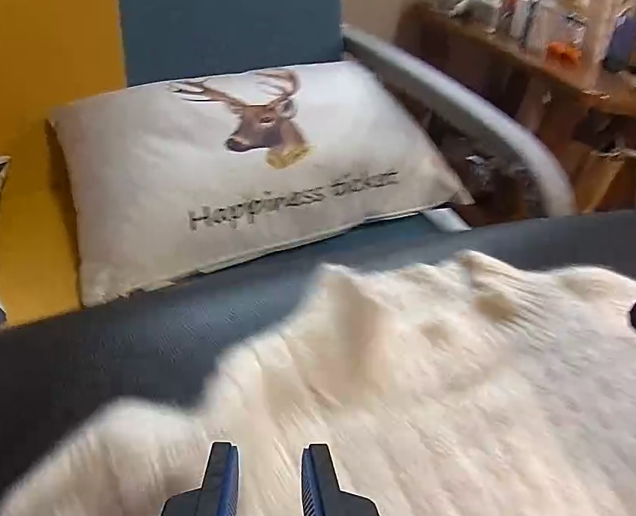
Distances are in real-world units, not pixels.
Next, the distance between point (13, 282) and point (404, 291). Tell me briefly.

approx 445 mm

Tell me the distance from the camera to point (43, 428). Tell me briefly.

Somewhere near 164 mm.

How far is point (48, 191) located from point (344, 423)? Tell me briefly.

Best guess: 601 mm.

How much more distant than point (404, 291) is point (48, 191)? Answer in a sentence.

It's 332 mm deeper.

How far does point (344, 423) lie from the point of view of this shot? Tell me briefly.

Roughly 173 mm from the viewpoint.

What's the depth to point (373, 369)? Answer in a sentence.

I'd estimate 190 mm.

